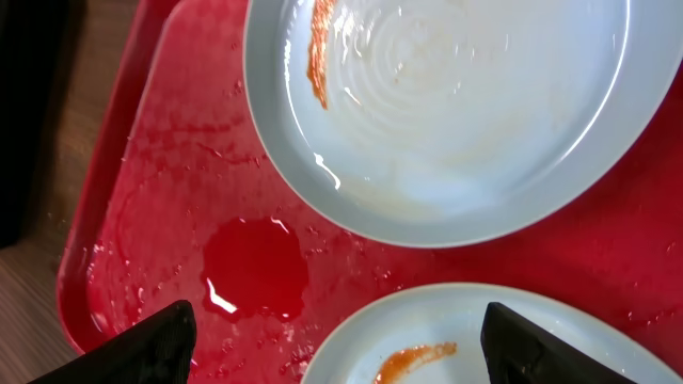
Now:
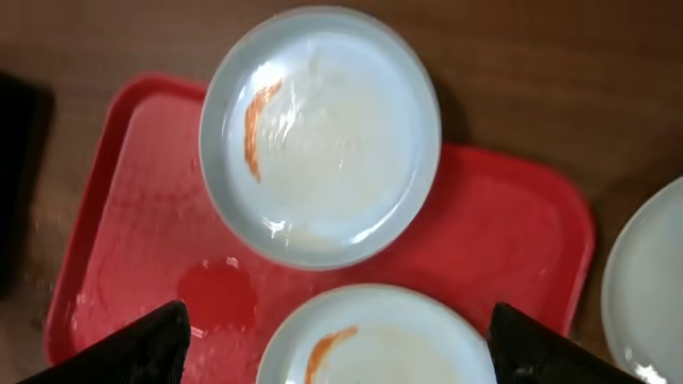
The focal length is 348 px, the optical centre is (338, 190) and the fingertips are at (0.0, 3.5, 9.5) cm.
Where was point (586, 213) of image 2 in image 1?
out of view
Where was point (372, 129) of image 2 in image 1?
[526, 22]
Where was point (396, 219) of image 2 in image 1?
[556, 179]
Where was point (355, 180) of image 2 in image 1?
[481, 112]
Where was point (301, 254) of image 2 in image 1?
[377, 222]
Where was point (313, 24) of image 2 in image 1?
out of view
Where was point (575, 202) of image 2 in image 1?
out of view
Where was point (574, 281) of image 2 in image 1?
out of view
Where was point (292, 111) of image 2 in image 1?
out of view
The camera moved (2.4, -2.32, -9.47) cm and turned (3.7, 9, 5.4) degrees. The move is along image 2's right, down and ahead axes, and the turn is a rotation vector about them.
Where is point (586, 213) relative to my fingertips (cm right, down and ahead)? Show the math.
Match in image 1: out of view, so can't triangulate
Depth ≈ 22.7 cm
Right of the camera ≈ 16.4 cm
Down from the camera ≈ 1.5 cm
From the fingertips = (right, down, depth) − fingertips = (16.4, 1.5, 22.7) − (0.0, 3.5, 9.5) = (16.4, -2.0, 13.2) cm
Between the fingers? no
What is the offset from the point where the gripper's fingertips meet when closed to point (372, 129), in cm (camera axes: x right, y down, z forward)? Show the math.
Match in image 1: (526, 22)
Lens distortion: small
Without the rotation = (526, 22) rotated by (-3.7, -9, -5.4) degrees = (443, 46)
Shift in y = 46 − 129 = -83 px
Pixels from centre = 46 − 190 = -144 px
Depth = (focal length × move down − pixels from centre × move ahead) / shift = (348 × (-2.32) − (-144) × (-9.47)) / (-83) = (-807.36 − 1363.68) / (-83) = -2171.04 / (-83) = 26.2 cm
Right of the camera = (x − centre x) × depth / focal length = (372 − 338) × 26.2 / 348 = 2.6 cm
Down from the camera = (y − centre y) × depth / focal length = (129 − 190) × 26.2 / 348 = -4.6 cm
From the fingertips = (right, down, depth) − fingertips = (2.6, -4.6, 26.2) − (0.0, 3.5, 9.5) = (2.6, -8.1, 16.7) cm
Between the fingers? no
